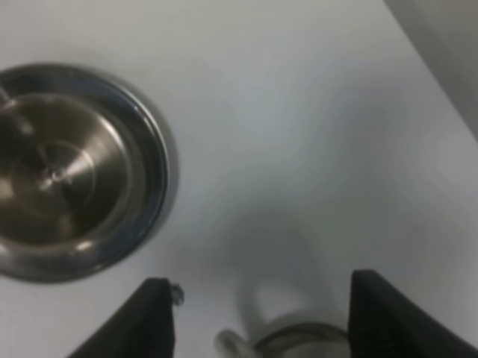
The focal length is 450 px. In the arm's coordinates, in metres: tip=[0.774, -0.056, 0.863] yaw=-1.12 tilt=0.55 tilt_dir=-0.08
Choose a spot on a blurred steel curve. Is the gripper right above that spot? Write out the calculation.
Blurred steel curve: pixel (291, 338)
Where the gripper would land: (175, 257)
Gap right in the image ~ 0.059 m
Gap up in the image ~ -0.042 m
Image right, in the arm's axes = (cos(yaw), sin(yaw)) = (cos(-1.12), sin(-1.12)) = (0.436, -0.900)
Image up, in the arm's axes = (-sin(yaw), cos(yaw)) = (0.900, 0.436)
Move = gap right * image right + gap up * image up = 0.059 * (0.436, -0.900) + (-0.042) * (0.900, 0.436) = (-0.012, -0.071) m
New position = tip + move = (0.774, -0.056) + (-0.012, -0.071) = (0.762, -0.127) m
Distance to move = sqrt((-0.012)**2 + (-0.071)**2) = 0.072 m
Lined up (within 0.02 m)? 0.072 >= 0.02, so no
